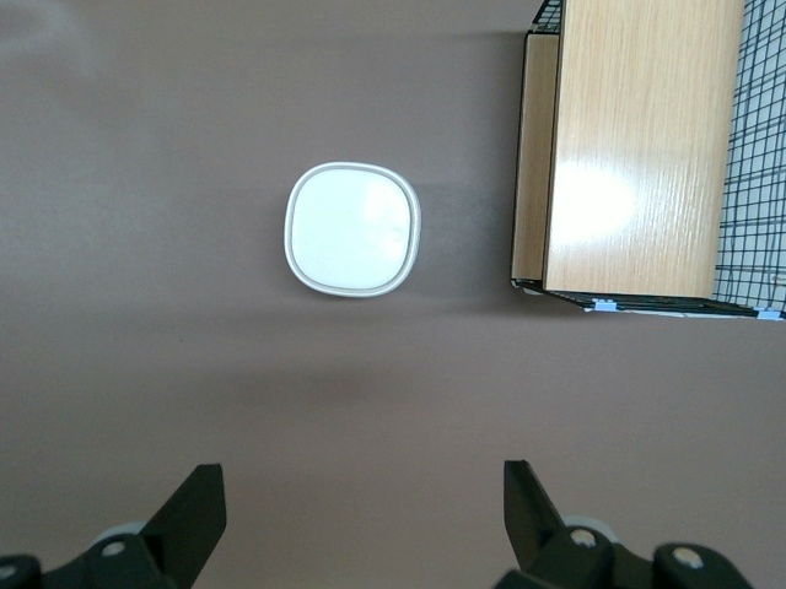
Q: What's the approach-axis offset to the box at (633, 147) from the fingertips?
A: 290 mm
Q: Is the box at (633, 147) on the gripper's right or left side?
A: right
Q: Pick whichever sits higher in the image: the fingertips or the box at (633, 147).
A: the box at (633, 147)
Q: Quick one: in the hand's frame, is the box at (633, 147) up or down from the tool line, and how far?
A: up: 151 mm
